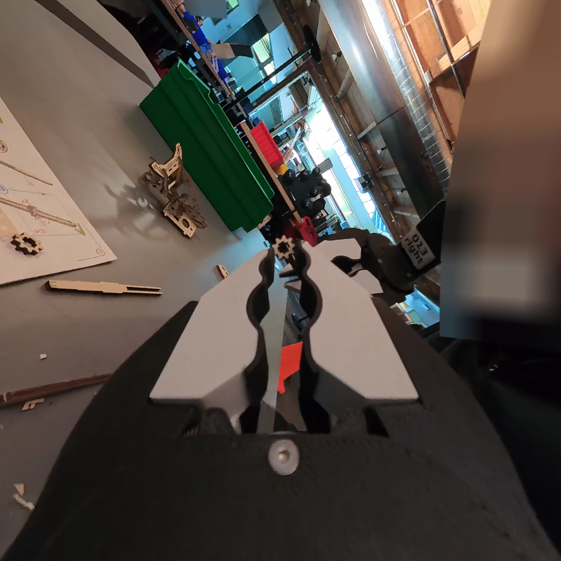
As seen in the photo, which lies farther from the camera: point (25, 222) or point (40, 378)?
point (25, 222)
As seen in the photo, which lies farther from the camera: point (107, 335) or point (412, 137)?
point (412, 137)
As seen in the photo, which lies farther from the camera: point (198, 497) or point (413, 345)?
point (413, 345)
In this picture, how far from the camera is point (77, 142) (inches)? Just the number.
10
